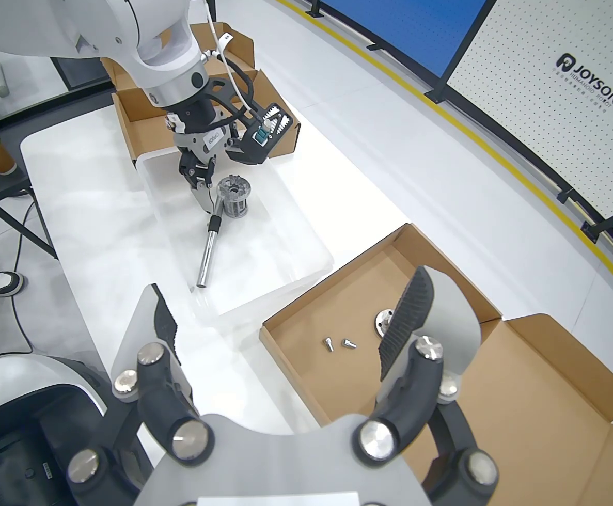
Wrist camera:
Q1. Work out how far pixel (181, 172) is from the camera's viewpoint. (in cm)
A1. Pixel (181, 172) has a depth from the camera of 34.4 centimetres.

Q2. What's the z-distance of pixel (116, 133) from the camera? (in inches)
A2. The z-distance from the camera to pixel (116, 133) is 19.6 inches.

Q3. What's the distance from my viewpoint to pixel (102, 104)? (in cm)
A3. In camera coordinates, pixel (102, 104) has a depth of 101.9 centimetres.

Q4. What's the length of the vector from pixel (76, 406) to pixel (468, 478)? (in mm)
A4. A straight line from pixel (76, 406) to pixel (468, 478) would be 824 millimetres long.

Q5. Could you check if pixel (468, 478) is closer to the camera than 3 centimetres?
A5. no

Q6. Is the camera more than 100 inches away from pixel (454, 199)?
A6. no

